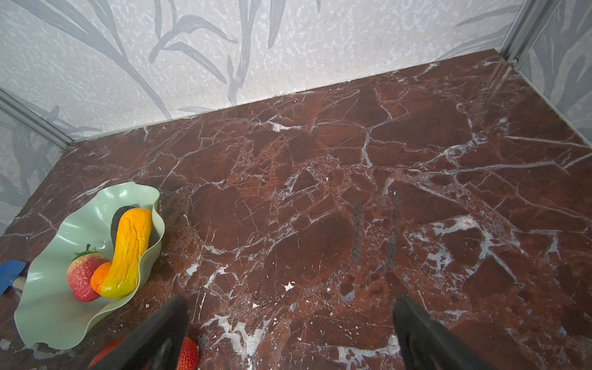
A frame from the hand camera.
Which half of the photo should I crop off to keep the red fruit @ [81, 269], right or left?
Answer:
right
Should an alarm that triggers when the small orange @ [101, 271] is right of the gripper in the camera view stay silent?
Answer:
yes
